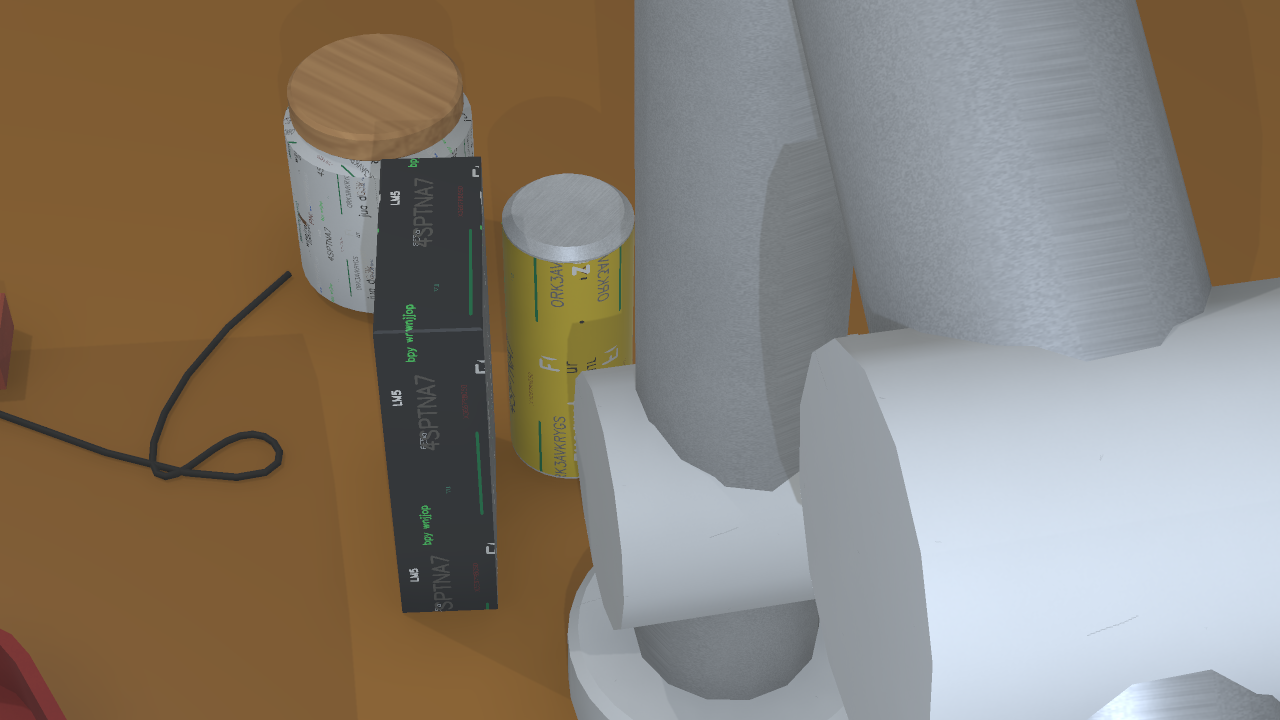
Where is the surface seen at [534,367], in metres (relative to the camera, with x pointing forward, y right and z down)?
(0.849, -0.044, 0.003)

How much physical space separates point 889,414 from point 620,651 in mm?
413

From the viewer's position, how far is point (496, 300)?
0.977 meters

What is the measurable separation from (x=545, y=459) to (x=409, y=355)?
0.521 ft

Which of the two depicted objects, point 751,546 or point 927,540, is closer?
point 927,540

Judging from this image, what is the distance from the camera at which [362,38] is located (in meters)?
0.943

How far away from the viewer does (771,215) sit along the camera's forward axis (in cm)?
61.8

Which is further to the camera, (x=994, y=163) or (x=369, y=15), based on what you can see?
(x=369, y=15)

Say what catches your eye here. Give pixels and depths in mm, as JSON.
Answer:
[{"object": "jar", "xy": [348, 140], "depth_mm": 894}, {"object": "can", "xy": [563, 306], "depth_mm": 819}]

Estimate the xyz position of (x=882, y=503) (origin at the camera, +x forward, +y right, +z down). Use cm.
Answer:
(39.8, 4.7, 2.8)

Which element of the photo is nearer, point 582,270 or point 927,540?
point 927,540

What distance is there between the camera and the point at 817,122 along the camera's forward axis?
60.2 centimetres

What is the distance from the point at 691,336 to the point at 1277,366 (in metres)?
0.276

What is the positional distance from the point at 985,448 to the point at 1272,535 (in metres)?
0.057

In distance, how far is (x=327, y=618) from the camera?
84.0 centimetres

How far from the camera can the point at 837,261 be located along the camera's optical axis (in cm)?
64.6

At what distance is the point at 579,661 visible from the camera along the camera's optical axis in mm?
785

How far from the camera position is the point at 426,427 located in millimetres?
766
